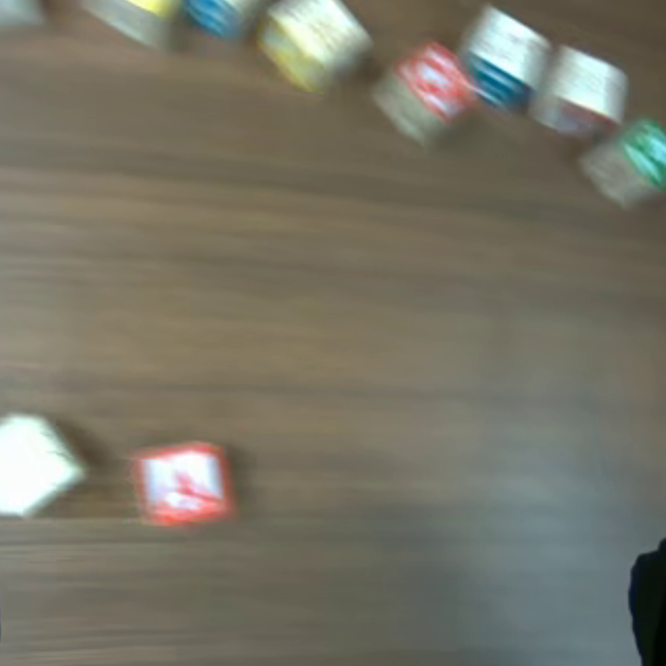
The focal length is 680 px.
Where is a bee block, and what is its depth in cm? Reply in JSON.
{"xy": [316, 40], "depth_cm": 31.1}
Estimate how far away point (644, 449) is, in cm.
36.5
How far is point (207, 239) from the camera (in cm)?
31.4
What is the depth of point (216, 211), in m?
0.317
